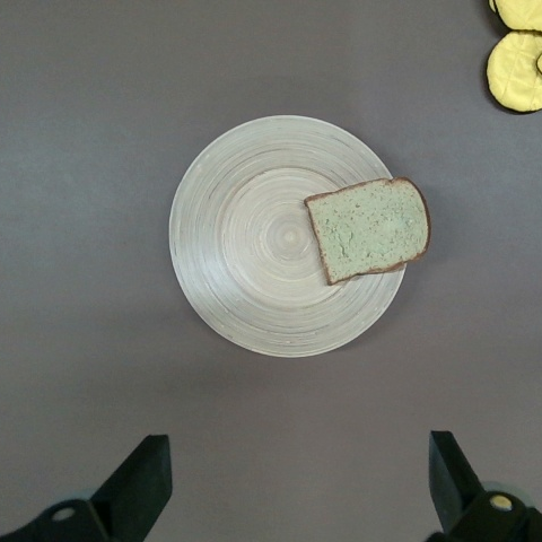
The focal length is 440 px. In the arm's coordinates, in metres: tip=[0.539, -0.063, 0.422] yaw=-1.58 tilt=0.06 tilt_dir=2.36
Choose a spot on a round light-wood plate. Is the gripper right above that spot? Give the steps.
Round light-wood plate: at (247, 243)
Going straight down, the gripper lands at: (334, 284)
Error right in the image ≈ -0.114 m
Error up in the image ≈ 0.053 m
Image right, in the arm's axes = (cos(yaw), sin(yaw)) = (cos(-1.58), sin(-1.58)) = (-0.009, -1.000)
Image up, in the arm's axes = (-sin(yaw), cos(yaw)) = (1.000, -0.009)
Move = error right · image right + error up · image up = -0.114 · (-0.009, -1.000) + 0.053 · (1.000, -0.009) = (0.054, 0.114) m
Goal = tip + move = (0.539, -0.063) + (0.054, 0.114) = (0.593, 0.051) m
Distance to move = √(0.054² + 0.114²) = 0.126 m
Lined up (within 0.02 m)? 0.126 ≥ 0.02, so no
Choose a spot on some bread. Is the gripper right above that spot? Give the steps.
Bread: at (369, 228)
Going straight down, the gripper lands at: (334, 284)
Error right in the image ≈ 0.044 m
Error up in the image ≈ 0.069 m
Image right, in the arm's axes = (cos(yaw), sin(yaw)) = (cos(-1.58), sin(-1.58)) = (-0.009, -1.000)
Image up, in the arm's axes = (-sin(yaw), cos(yaw)) = (1.000, -0.009)
Move = error right · image right + error up · image up = 0.044 · (-0.009, -1.000) + 0.069 · (1.000, -0.009) = (0.069, -0.045) m
Goal = tip + move = (0.539, -0.063) + (0.069, -0.045) = (0.608, -0.108) m
Distance to move = √(0.069² + (-0.045)²) = 0.082 m
Lined up (within 0.02 m)? 0.082 ≥ 0.02, so no
